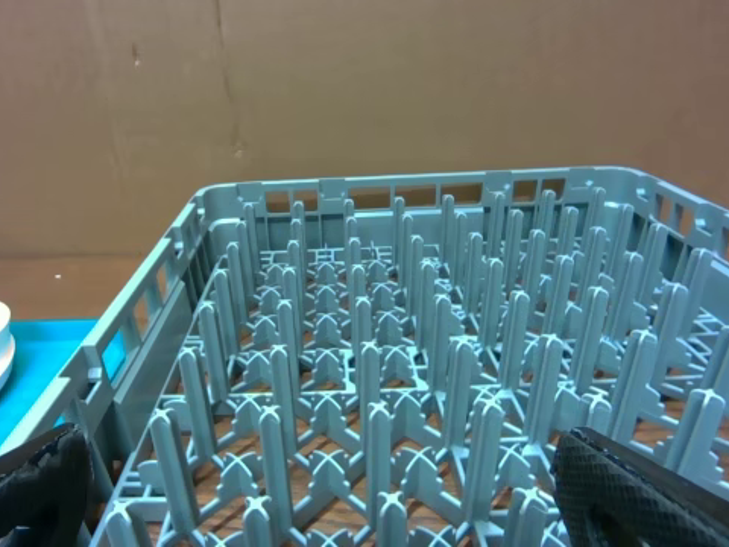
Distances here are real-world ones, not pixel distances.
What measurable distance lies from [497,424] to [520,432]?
105 millimetres

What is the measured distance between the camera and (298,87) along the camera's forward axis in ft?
1.782

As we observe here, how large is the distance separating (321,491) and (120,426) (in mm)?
129

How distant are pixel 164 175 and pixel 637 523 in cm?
59.9

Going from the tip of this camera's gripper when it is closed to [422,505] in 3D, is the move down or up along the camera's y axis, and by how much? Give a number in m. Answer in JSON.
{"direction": "down", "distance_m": 0.100}

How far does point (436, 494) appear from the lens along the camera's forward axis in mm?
281

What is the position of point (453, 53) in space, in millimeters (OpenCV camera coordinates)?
(94, -235, 534)

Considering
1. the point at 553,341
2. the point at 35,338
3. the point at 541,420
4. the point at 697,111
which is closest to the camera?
the point at 553,341

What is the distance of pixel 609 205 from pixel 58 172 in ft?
2.145

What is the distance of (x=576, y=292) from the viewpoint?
0.526 metres

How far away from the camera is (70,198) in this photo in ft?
1.934

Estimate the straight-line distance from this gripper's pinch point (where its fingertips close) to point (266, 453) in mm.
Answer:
156

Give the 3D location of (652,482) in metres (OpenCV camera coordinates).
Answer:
(0.041, 0.030, 0.074)

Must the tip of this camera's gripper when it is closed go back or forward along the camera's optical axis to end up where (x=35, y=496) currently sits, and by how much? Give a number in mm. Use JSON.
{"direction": "back", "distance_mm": 21}

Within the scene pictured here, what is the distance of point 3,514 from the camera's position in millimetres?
66

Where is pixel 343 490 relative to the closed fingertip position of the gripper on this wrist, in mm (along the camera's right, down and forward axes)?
(-4, 91, 190)

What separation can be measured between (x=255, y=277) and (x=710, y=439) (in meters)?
0.399

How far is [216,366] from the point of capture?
1.151ft

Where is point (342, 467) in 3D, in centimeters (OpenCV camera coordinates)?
(-1.4, 11.6, 29.5)

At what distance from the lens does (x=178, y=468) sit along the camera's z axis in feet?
0.771

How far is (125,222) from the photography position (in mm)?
605

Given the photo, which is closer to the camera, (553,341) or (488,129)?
(553,341)

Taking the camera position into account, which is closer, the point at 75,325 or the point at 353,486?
the point at 353,486

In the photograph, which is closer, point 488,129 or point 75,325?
point 75,325

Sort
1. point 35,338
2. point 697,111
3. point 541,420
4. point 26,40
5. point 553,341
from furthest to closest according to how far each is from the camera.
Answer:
point 697,111 > point 26,40 > point 35,338 > point 541,420 > point 553,341

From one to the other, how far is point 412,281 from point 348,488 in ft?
0.736

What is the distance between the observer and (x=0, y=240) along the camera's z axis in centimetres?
61.1
